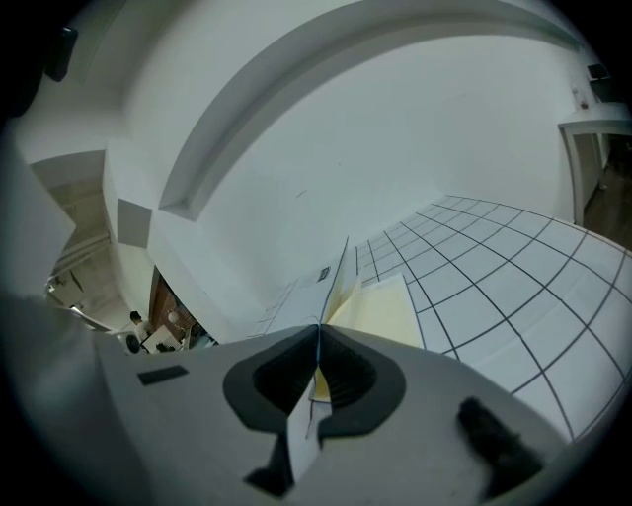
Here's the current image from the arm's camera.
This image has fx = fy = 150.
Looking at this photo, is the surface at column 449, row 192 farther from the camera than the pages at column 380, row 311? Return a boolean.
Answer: True
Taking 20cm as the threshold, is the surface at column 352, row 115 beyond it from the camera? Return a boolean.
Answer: True
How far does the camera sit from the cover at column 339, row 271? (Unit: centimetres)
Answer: Approximately 47.2cm
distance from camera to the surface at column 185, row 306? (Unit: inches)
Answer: Approximately 29.5in
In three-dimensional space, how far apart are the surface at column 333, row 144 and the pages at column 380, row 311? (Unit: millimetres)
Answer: Approximately 517mm
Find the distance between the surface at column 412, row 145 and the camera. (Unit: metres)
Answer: Approximately 0.389m
